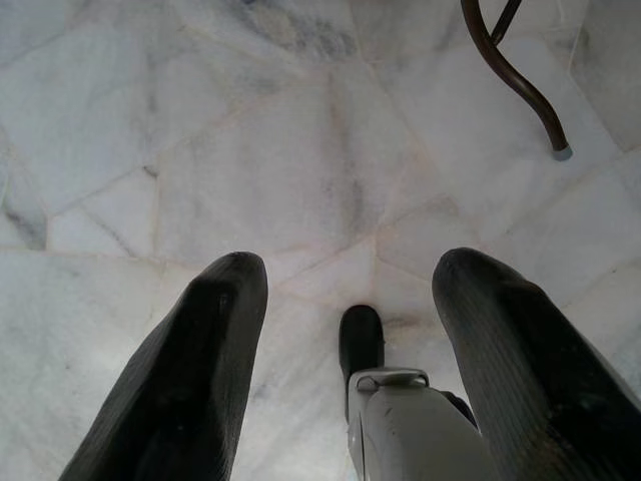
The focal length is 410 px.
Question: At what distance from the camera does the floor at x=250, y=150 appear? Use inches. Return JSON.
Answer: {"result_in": 28.6}

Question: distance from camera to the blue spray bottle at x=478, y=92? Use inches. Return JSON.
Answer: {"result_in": null}

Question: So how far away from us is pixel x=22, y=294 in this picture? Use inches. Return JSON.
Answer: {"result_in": 28.0}

